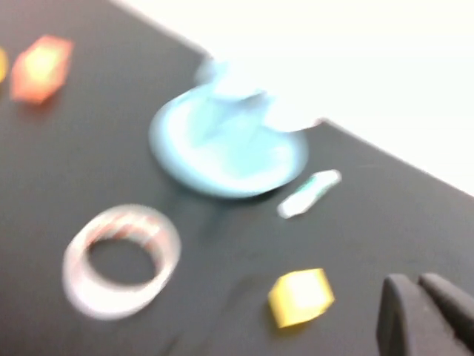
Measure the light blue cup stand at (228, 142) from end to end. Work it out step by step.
Actual size ≈ 16.9 cm
Endpoints: (179, 96), (277, 187)
Size in pixels = √((277 − 179)² + (187 − 96)²) = 134 px
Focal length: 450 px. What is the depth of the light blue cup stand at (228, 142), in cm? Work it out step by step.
Depth = focal length × actual size / size in pixels = 450 × 16.9 / 134 = 56.8 cm
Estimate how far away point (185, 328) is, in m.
0.390
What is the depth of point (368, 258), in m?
0.503
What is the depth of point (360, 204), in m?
0.557
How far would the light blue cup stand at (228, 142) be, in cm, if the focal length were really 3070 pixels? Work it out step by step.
Depth = focal length × actual size / size in pixels = 3070 × 16.9 / 134 = 387.2 cm
